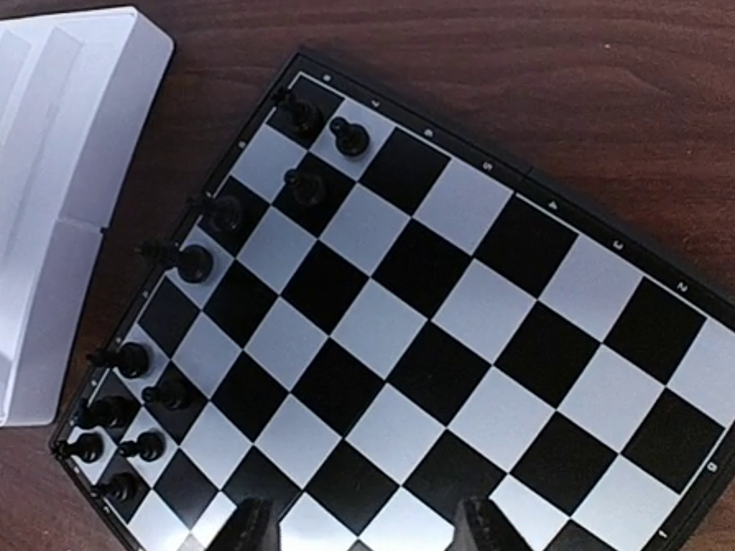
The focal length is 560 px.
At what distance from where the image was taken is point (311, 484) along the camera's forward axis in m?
0.236

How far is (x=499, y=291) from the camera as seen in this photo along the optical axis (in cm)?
22.2

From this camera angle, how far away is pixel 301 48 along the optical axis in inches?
10.84

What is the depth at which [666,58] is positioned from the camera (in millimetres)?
226

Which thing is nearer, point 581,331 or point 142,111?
point 581,331

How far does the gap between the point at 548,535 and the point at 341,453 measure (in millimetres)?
94

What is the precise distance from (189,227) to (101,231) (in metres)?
0.086

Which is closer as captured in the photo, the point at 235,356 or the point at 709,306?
the point at 709,306

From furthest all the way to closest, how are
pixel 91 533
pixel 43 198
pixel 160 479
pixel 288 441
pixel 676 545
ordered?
pixel 43 198, pixel 91 533, pixel 160 479, pixel 288 441, pixel 676 545

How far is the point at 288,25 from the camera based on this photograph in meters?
0.301

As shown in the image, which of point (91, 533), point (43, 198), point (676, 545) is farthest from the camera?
point (43, 198)

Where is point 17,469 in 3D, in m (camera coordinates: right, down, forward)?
(-0.244, 0.142, 0.325)

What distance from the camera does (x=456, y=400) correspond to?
0.221 meters

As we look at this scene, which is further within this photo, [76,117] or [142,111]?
[76,117]

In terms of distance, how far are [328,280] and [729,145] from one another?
0.636 feet

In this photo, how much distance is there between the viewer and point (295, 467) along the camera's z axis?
240mm

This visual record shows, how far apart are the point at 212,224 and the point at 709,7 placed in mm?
274

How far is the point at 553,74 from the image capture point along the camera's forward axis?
244 millimetres

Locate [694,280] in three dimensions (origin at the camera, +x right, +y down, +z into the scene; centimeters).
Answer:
(12.9, 0.4, 19.6)

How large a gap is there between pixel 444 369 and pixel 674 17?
0.203m

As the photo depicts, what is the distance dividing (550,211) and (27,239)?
0.343m

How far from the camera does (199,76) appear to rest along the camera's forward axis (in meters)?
0.318

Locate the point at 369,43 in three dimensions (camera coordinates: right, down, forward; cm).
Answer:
(0.1, -12.3, 28.1)
